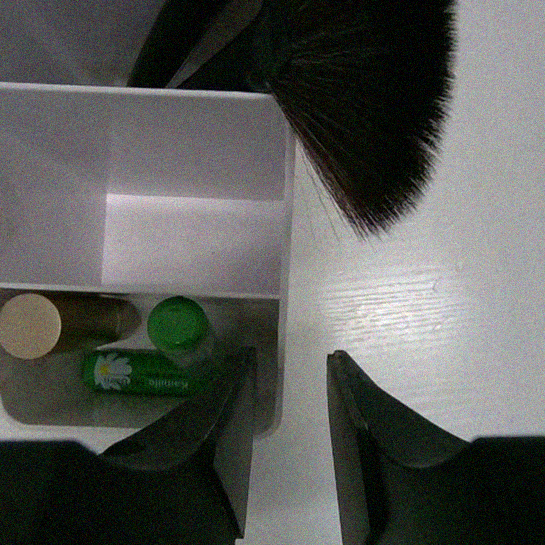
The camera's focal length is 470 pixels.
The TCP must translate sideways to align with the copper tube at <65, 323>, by 70 mm left.
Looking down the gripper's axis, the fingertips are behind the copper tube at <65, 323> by 7 mm.
